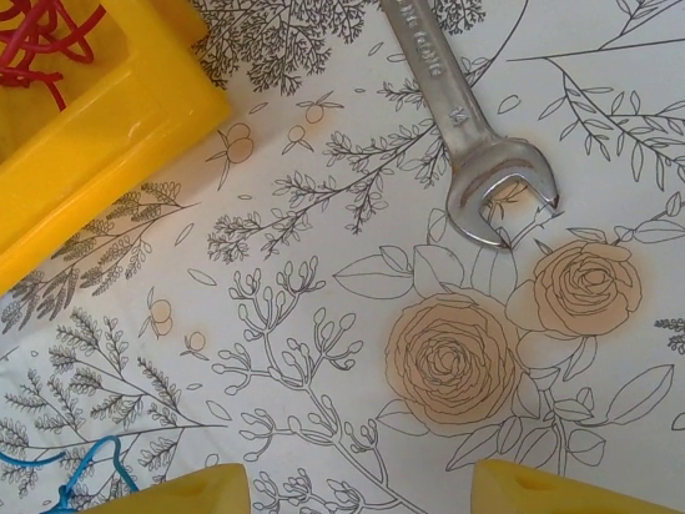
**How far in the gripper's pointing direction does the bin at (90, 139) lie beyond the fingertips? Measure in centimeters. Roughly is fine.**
Around 8 centimeters forward.

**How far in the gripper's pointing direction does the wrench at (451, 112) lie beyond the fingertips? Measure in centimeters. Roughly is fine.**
Around 8 centimeters forward.

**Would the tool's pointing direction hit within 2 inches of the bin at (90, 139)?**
No

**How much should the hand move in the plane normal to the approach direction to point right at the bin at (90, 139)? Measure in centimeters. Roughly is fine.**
In the end effector's frame, pointing the fingers straight at the bin at (90, 139) calls for a shift of 8 centimeters to the left and 5 centimeters up.

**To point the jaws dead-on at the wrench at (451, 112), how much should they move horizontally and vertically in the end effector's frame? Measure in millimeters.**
Move the gripper 28 millimeters to the right and 61 millimeters up.

